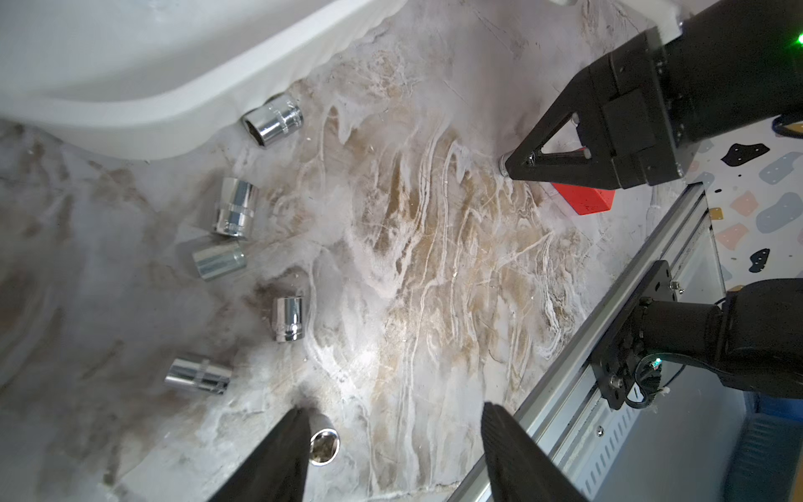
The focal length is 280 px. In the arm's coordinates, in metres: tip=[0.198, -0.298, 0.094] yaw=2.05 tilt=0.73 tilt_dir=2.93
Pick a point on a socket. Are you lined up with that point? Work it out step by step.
Socket: pixel (323, 440)
Spot straight below the gripper: (328, 362)
Error right in the image ≈ -0.010 m
Error up in the image ≈ -0.028 m
Image right, in the arm's axes = (cos(yaw), sin(yaw)) = (cos(2.05), sin(2.05)) = (-0.461, 0.887)
Image up, in the arm's axes = (-sin(yaw), cos(yaw)) = (-0.887, -0.461)
Move = error right × image right + error up × image up = -0.010 × (-0.461, 0.887) + (-0.028) × (-0.887, -0.461) = (0.029, 0.004) m
Goal = tip + move = (0.198, -0.298) + (0.029, 0.004) = (0.227, -0.294) m
Length of the move = √(0.029² + 0.004²) = 0.029 m
Lined up (within 0.02 m)? 0.029 ≥ 0.02, so no
